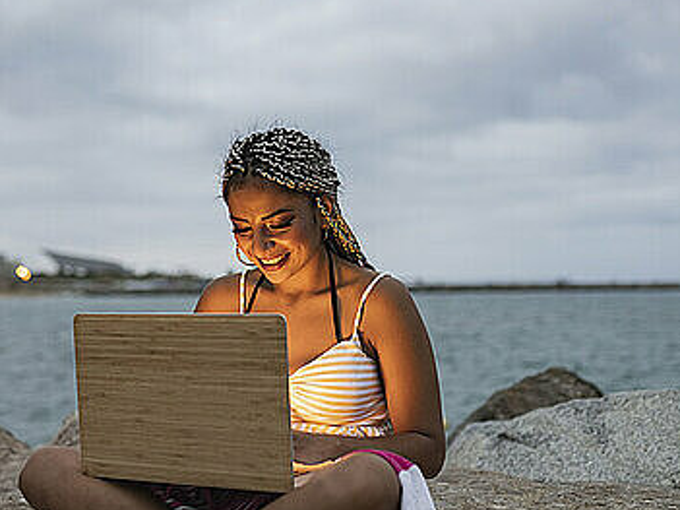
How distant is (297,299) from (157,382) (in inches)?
36.4

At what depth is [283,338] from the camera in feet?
8.70

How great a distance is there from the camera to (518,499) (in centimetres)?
502

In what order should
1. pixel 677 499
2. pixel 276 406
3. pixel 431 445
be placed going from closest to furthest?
pixel 276 406 < pixel 431 445 < pixel 677 499

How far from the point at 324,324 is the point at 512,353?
3228 centimetres

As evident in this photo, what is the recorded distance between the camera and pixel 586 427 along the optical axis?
20.6 feet

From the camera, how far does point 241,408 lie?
271 centimetres

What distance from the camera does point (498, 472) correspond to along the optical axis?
19.9ft

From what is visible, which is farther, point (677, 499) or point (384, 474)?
point (677, 499)

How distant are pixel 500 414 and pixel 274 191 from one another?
235 inches

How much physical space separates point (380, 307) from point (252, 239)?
53cm

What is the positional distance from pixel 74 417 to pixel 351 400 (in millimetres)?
4545

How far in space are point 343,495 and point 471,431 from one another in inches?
168

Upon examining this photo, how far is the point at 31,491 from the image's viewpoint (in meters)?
3.34

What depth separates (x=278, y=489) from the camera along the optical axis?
2733 millimetres

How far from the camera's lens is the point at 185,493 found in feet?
10.6

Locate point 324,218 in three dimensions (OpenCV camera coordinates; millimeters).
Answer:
(-61, -140, 3553)

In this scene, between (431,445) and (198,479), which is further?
(431,445)

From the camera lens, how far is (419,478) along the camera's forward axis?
302cm

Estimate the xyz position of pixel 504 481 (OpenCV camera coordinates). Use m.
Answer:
(0.98, 1.35, 5.57)

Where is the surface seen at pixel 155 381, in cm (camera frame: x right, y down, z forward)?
(-57, 39, 284)

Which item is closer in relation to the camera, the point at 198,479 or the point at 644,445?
the point at 198,479

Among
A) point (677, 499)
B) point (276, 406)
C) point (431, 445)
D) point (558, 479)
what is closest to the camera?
point (276, 406)
